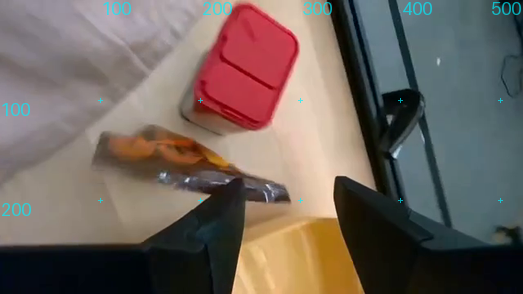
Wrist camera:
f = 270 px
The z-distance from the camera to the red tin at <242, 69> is 0.16m.
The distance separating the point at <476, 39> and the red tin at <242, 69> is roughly 2.50m.
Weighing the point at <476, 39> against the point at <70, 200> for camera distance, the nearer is the point at <70, 200>.
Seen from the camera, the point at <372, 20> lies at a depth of 1.48m.
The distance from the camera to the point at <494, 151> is 2.02m.
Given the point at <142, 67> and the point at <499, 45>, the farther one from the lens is the point at <499, 45>.
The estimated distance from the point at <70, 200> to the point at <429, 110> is 1.98m.
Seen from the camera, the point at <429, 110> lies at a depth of 1.71m.
